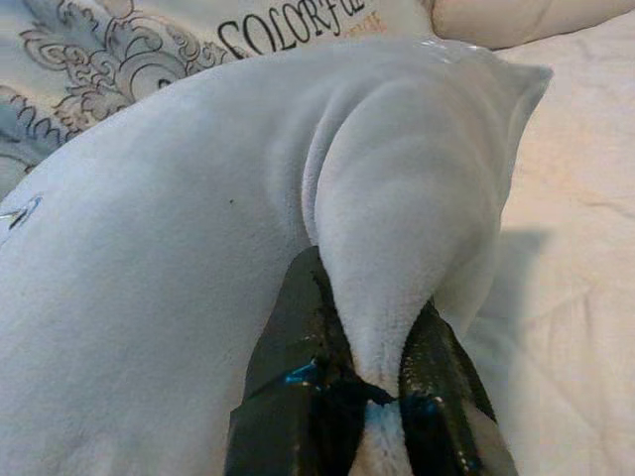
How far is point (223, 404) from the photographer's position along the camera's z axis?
83mm

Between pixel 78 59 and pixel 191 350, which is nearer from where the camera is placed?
pixel 191 350

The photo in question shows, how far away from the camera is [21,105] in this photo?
296mm

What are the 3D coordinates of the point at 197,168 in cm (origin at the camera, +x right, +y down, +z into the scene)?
(-3.3, -2.0, 11.5)

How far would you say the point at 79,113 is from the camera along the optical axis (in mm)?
329

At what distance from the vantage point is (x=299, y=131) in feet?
0.423

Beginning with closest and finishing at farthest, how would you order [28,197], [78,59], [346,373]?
[346,373]
[28,197]
[78,59]

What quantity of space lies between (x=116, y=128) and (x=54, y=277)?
6.2 cm

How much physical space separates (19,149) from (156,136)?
226mm

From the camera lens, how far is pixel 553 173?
53.6 cm

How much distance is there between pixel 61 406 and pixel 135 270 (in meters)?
0.030

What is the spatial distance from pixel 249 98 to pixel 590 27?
113.1cm

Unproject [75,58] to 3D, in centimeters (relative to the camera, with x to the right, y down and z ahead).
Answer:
(-20.0, -15.0, 34.2)

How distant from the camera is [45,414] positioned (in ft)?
0.255

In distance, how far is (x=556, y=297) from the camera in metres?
0.368

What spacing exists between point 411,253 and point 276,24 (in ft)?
1.862

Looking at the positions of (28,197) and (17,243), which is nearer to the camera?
(17,243)

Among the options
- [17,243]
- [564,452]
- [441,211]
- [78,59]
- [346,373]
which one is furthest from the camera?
[78,59]

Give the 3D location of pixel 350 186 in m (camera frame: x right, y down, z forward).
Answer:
(0.008, -0.011, 0.088)

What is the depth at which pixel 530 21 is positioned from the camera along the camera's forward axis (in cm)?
98.8

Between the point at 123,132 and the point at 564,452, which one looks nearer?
the point at 123,132

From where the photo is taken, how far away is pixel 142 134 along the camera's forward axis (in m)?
0.126
